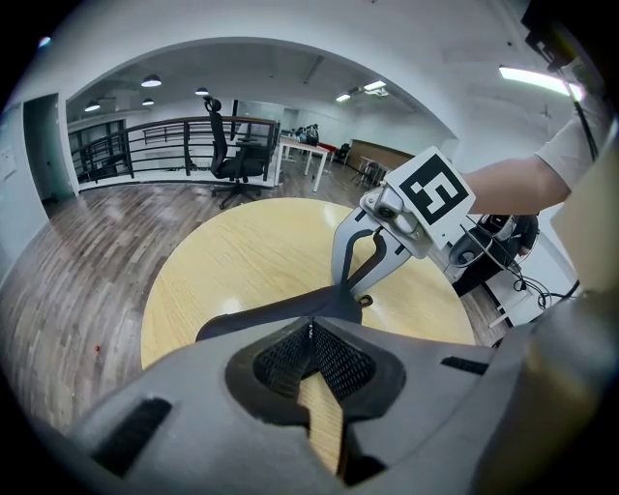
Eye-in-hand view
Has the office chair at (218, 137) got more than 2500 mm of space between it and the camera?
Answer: nope
